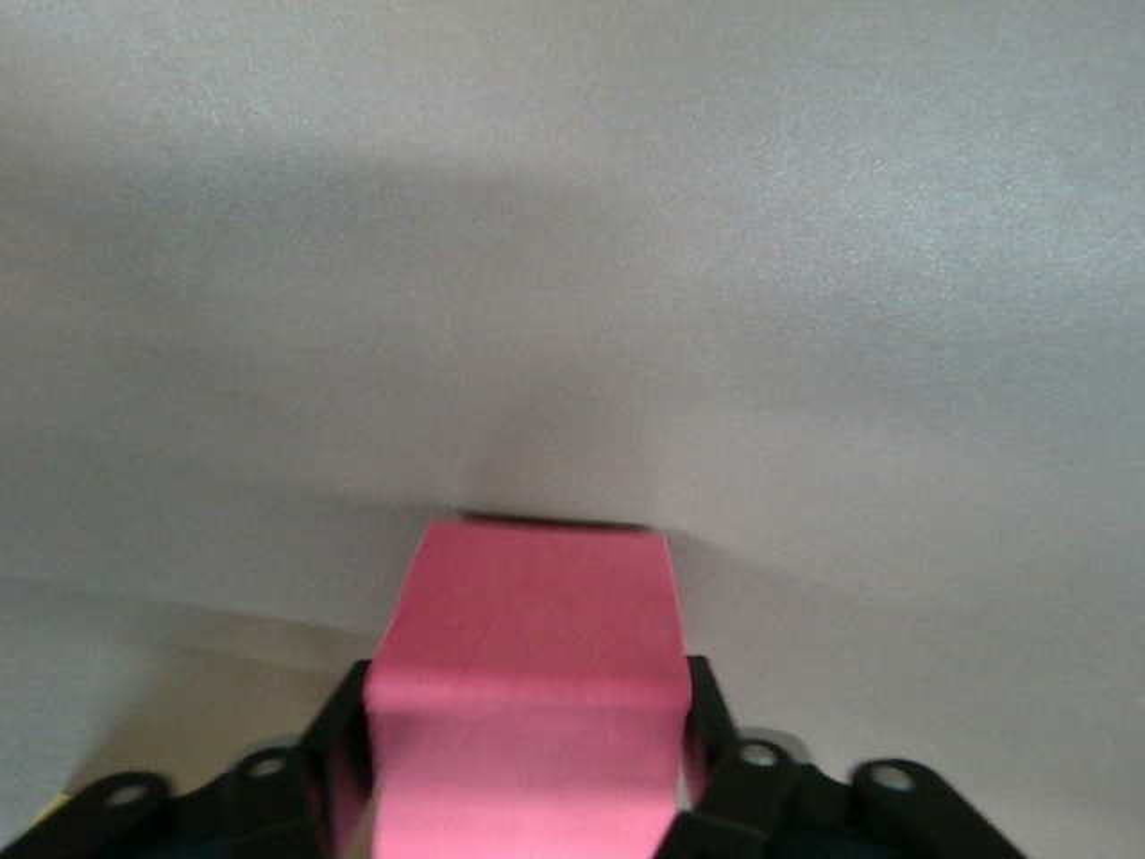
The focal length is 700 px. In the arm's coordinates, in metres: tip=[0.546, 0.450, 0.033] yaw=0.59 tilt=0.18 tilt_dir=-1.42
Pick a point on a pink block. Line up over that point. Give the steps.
Pink block: pixel (534, 663)
Where the gripper would land: (531, 684)
Gap right in the picture ≈ 0.004 m
Gap up in the picture ≈ 0.022 m
Picture right, in the arm's axes = (cos(yaw), sin(yaw)) = (cos(0.59), sin(0.59)) = (0.831, 0.556)
Picture up, in the arm's axes = (-sin(yaw), cos(yaw)) = (-0.556, 0.831)
Move = gap right × picture right + gap up × picture up = 0.004 × (0.831, 0.556) + 0.022 × (-0.556, 0.831) = (-0.009, 0.021) m
Target = tip + move = (0.546, 0.450) + (-0.009, 0.021) = (0.537, 0.471) m
Distance to move = √((-0.009)² + 0.021²) = 0.023 m
Lined up before moving (within 0.02 m)? 0.023 ≥ 0.02, so no
